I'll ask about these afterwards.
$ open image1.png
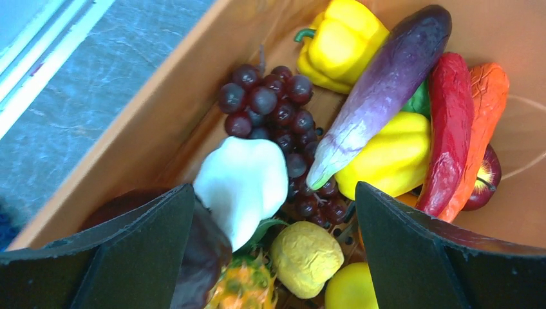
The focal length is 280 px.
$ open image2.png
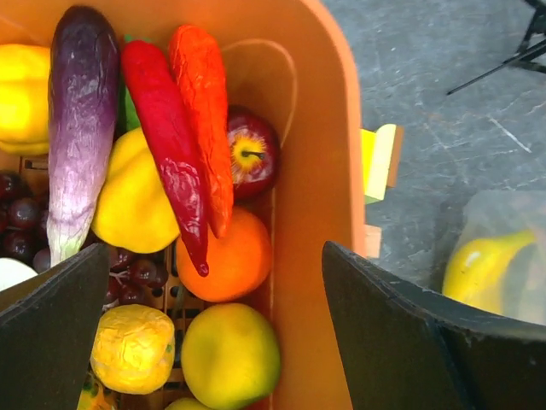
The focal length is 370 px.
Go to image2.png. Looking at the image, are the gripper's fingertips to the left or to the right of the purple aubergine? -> right
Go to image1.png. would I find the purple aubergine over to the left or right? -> right
